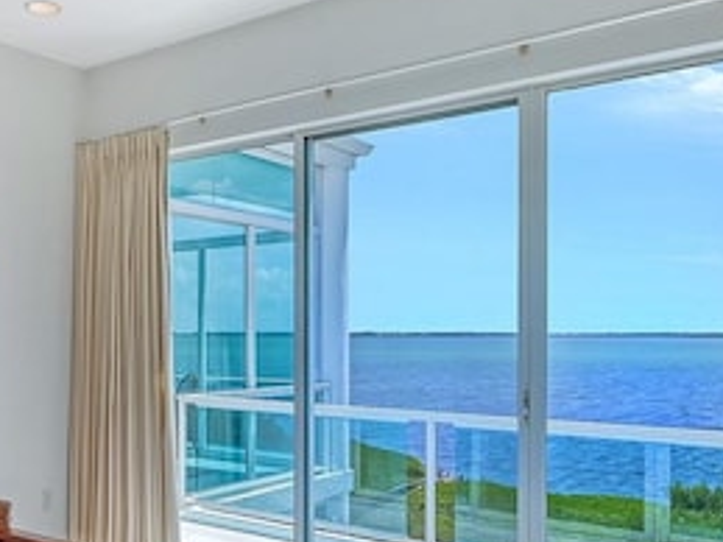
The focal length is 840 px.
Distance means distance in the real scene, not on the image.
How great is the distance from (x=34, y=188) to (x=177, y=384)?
4.31 ft

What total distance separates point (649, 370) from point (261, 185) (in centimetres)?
199

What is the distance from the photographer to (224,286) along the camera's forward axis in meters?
4.47

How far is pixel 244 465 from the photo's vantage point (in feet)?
14.8

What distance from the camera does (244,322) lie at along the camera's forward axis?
4440 mm

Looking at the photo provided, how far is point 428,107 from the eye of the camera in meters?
3.76

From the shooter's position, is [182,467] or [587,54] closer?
[587,54]

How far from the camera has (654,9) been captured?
3.23 metres

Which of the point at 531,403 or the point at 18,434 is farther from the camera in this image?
the point at 18,434

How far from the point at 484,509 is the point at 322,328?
1.10m

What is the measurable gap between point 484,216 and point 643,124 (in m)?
0.67

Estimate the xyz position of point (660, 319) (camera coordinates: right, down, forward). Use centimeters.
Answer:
(110, 20, 348)

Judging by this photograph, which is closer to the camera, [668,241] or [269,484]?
[668,241]

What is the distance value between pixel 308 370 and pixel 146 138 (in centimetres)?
148

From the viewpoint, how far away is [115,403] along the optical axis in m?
4.22

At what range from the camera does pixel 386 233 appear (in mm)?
3998

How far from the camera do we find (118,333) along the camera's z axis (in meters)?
4.26

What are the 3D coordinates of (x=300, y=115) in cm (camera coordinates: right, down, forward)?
(-31, -72, 401)

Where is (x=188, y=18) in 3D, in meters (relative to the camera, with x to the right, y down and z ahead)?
(-0.85, -1.20, 4.01)

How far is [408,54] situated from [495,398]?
1482mm

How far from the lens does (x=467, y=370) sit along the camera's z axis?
149 inches
